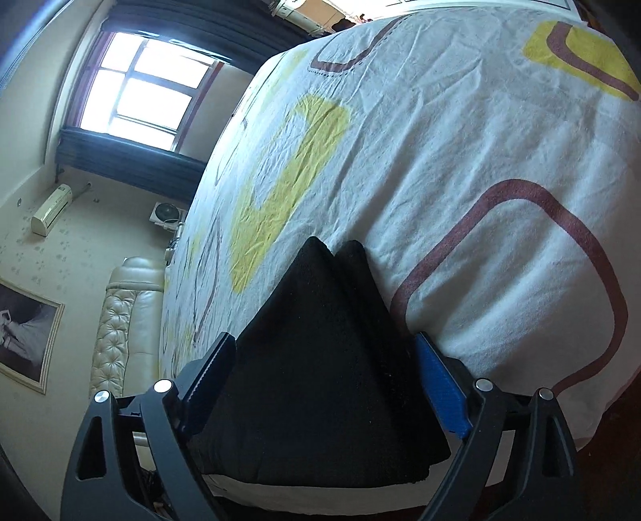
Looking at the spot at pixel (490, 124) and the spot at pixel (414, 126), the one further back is the spot at pixel (414, 126).
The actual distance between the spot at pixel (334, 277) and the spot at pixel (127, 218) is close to 341.0 centimeters.
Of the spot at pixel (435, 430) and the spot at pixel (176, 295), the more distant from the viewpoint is the spot at pixel (176, 295).
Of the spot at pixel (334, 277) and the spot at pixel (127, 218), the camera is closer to the spot at pixel (334, 277).
